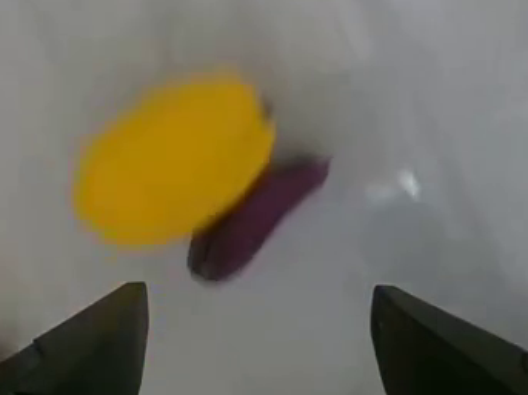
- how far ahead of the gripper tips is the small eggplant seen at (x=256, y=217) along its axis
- Approximately 6 centimetres.
